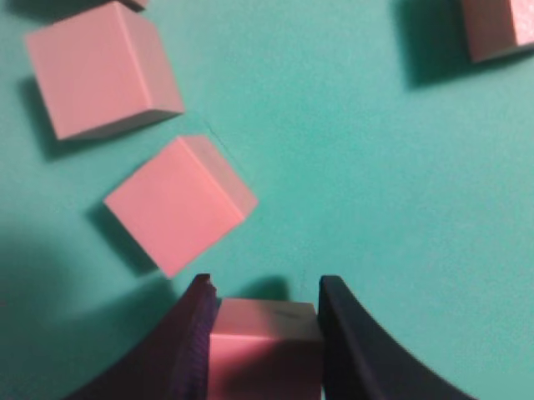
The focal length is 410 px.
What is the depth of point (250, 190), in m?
0.142
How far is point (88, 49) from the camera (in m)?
0.111
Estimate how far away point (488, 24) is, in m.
0.114
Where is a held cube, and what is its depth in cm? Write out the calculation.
Location: (265, 347)
Edge pixels: (209, 349), (322, 349)
Apparent size = 322 - 209 = 113 px
True size: about 2.7 cm
Distance = focal length * true size / apparent size = 410 * 2.7 / 113 = 9.8 cm
